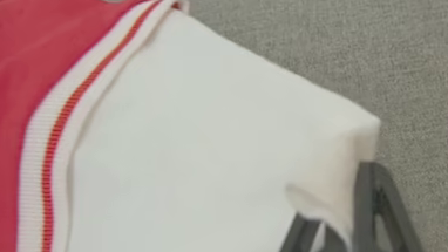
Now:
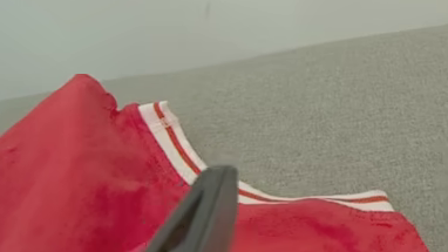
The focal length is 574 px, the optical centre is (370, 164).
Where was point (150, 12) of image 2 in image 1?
out of view
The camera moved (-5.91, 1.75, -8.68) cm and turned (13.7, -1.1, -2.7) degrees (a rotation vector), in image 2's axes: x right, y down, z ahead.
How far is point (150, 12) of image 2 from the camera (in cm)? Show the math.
Same point in image 1: out of view, so can't triangulate
Estimated depth ≈ 64.5 cm
